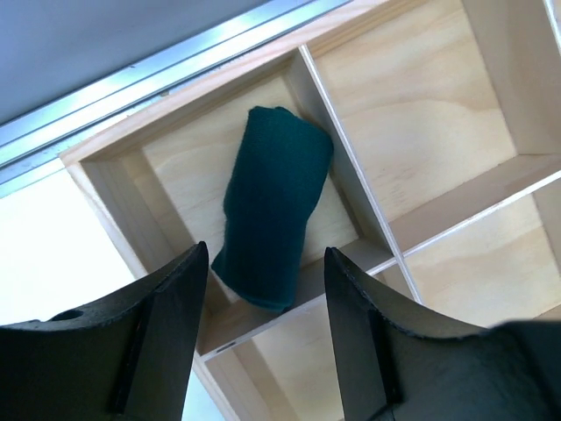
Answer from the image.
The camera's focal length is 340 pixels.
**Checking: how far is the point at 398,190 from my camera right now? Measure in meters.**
0.203

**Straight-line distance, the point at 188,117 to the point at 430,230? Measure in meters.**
0.135

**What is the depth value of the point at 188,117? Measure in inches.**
6.8

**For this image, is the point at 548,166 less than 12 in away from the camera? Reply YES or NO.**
YES

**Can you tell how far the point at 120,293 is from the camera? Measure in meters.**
0.092

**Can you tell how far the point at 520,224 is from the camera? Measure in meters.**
0.214

